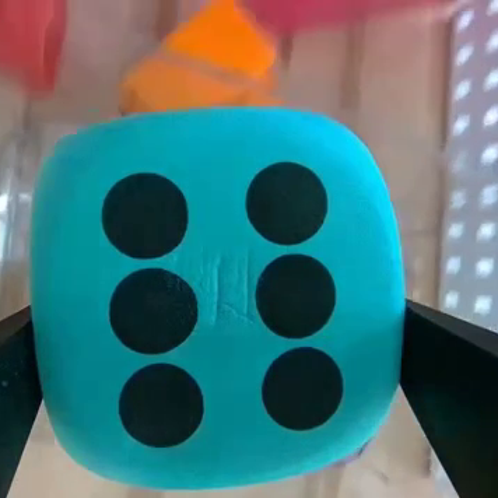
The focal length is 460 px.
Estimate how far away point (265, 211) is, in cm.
9.2
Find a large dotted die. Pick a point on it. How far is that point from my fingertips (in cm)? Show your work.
Where the fingertips would meet: at (230, 327), depth ≈ 10.9 cm
Large dotted die: at (214, 294), depth ≈ 9.1 cm
Forward = object depth − fingertip depth = 9.1 − 10.9 = -1.8 cm
Right of the fingertips ≈ -0.5 cm
Down from the fingertips ≈ -1.0 cm
Distance = √(forward² + right² + down²) = √((-1.8)² + (-0.5)² + (-1.0)²) = 2.1 cm
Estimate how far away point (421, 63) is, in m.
0.266
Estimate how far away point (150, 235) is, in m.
0.090
